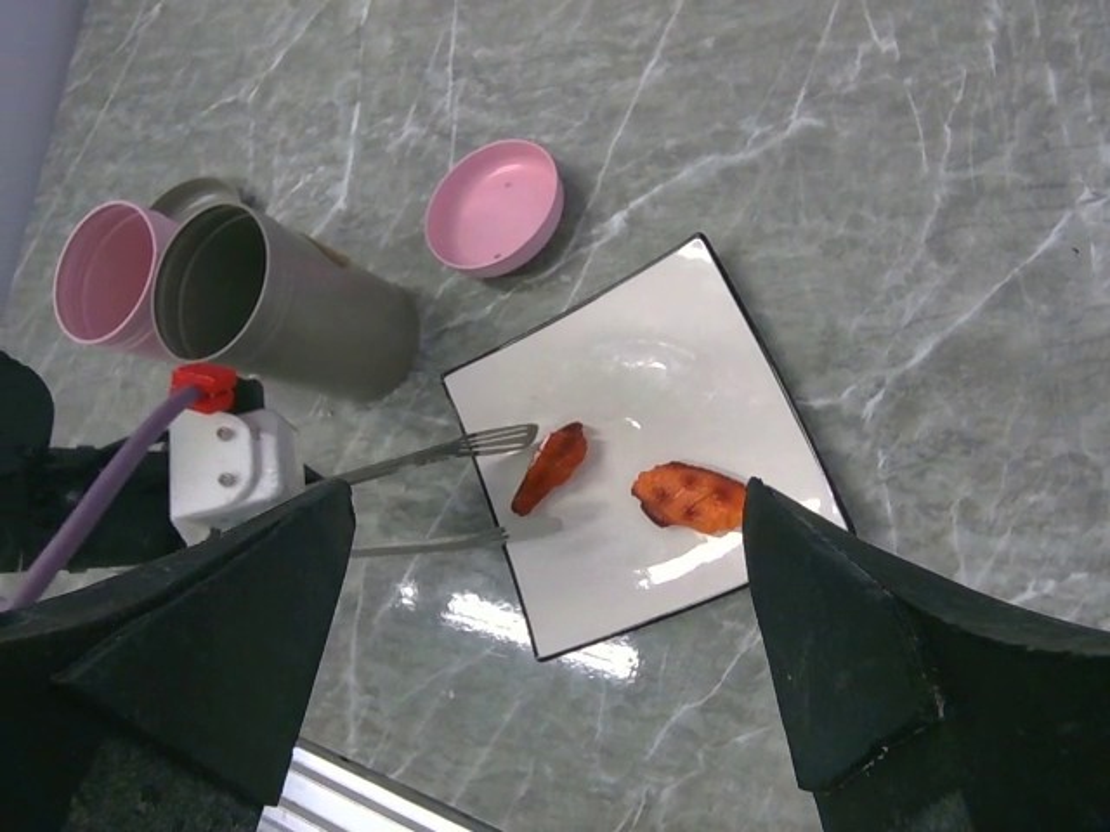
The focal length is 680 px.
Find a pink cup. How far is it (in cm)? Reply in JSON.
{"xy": [104, 267], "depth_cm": 51.4}
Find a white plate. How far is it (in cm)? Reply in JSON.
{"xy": [677, 347], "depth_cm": 44.9}
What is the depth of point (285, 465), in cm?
28.0
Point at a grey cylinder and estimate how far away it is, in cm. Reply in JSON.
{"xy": [304, 319], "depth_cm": 43.6}
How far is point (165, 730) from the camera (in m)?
0.082
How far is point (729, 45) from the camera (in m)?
0.483
